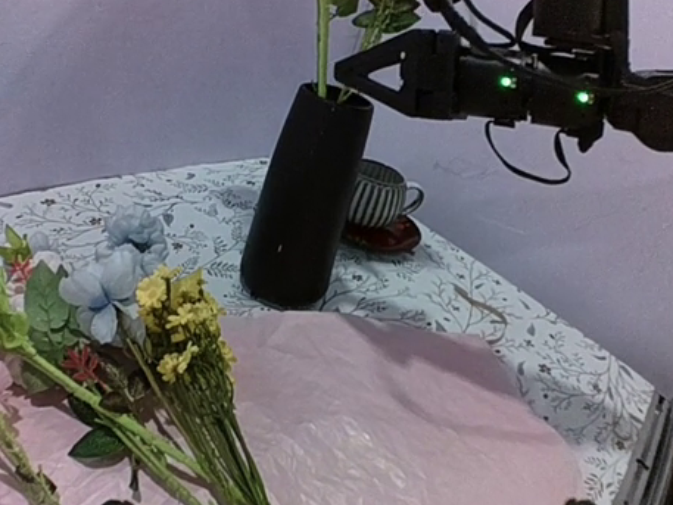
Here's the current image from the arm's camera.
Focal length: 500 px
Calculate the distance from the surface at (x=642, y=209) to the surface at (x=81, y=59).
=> About 75.3 cm.
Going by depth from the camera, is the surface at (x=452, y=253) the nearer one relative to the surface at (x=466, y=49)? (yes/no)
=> No
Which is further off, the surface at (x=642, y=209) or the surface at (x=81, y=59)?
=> It's the surface at (x=642, y=209).
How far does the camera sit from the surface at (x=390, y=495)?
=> That's 33.8 cm.
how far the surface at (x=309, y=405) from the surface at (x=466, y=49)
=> Straight line: 29.9 cm.
